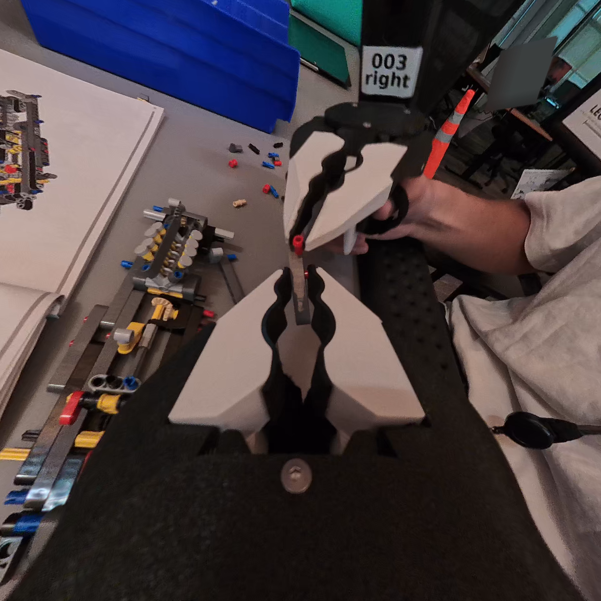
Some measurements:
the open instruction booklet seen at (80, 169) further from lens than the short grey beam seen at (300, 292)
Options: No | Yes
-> Yes
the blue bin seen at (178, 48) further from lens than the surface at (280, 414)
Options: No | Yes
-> Yes
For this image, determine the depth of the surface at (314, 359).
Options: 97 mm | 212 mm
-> 212 mm
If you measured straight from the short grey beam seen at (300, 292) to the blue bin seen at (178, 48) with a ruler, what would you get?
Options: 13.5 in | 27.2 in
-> 13.5 in
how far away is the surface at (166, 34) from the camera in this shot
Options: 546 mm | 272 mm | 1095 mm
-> 272 mm
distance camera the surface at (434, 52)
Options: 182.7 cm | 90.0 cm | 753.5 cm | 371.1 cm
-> 90.0 cm
